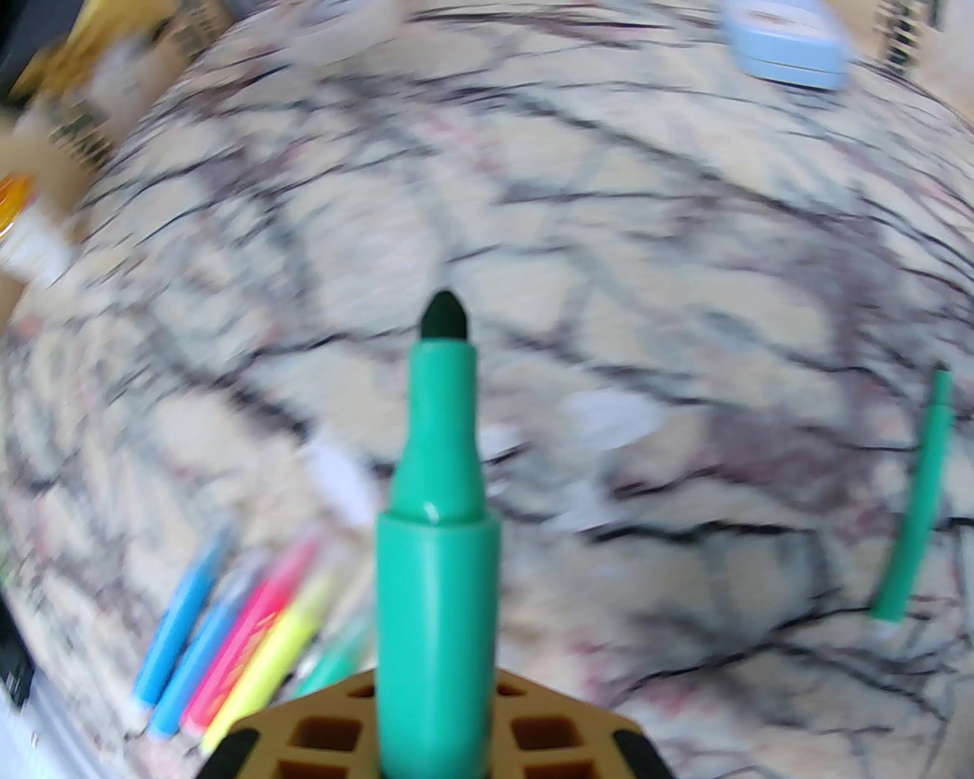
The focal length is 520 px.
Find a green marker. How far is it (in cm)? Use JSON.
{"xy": [437, 536], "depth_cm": 5.5}
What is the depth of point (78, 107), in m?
0.43
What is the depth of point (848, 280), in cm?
16.9
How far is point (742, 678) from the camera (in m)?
0.14
